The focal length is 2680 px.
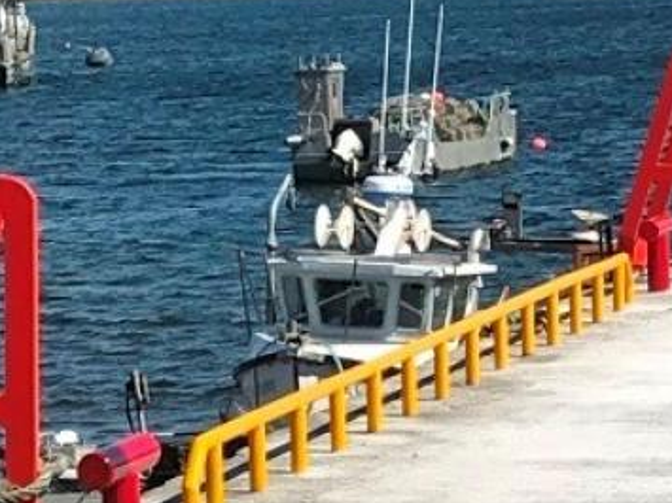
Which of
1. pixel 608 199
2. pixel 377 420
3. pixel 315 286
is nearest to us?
pixel 377 420

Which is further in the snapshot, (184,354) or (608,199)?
(608,199)

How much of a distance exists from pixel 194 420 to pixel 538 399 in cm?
1162

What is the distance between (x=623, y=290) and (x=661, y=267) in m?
1.03

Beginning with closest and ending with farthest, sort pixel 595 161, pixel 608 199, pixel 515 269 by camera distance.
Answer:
pixel 515 269, pixel 608 199, pixel 595 161

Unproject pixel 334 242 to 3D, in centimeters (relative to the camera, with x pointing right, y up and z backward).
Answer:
(-2, 9, -2938)

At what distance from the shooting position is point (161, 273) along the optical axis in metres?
48.3

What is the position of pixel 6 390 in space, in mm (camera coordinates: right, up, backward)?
(-1681, -710, -13738)

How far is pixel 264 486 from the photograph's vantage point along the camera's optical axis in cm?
1738

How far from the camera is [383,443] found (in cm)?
1892

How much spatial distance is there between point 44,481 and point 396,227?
1536cm

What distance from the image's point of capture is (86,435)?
30.3 m

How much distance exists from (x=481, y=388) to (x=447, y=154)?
44.0 metres

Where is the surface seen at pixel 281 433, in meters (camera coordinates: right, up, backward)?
(-0.41, -1.37, -20.18)

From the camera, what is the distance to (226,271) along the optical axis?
47688mm

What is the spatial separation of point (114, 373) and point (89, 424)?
14.7ft

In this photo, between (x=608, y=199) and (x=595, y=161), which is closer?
(x=608, y=199)

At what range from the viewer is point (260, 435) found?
17.1 m

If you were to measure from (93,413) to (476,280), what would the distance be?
6058 mm

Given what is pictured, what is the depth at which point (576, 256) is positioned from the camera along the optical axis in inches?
1260

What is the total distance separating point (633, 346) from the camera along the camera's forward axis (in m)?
23.0

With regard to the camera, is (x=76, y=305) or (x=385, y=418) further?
(x=76, y=305)

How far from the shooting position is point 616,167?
68.1 m
